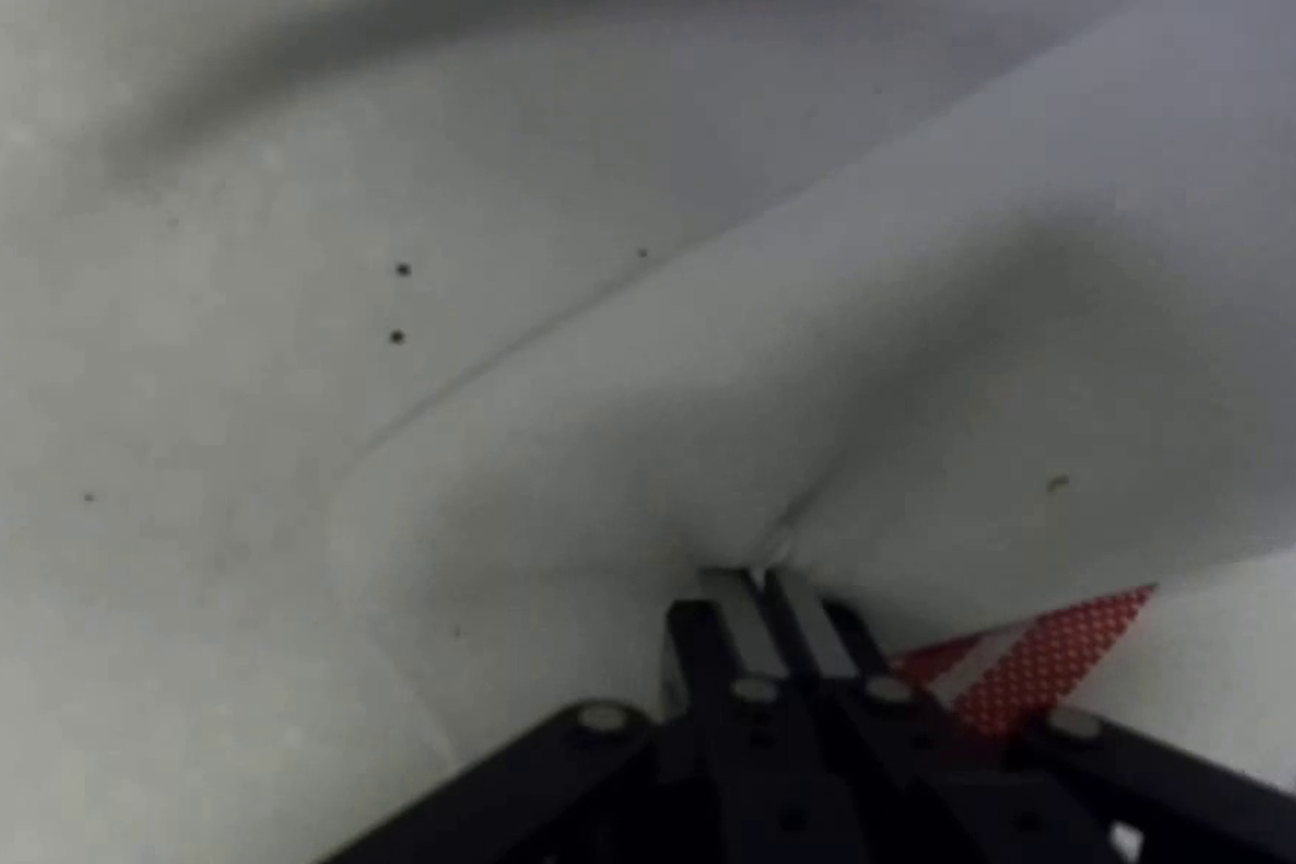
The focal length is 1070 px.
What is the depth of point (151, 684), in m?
0.17
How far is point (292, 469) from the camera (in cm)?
17.0
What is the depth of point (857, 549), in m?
0.17
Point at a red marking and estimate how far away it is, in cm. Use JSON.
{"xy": [1063, 642], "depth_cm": 17.9}
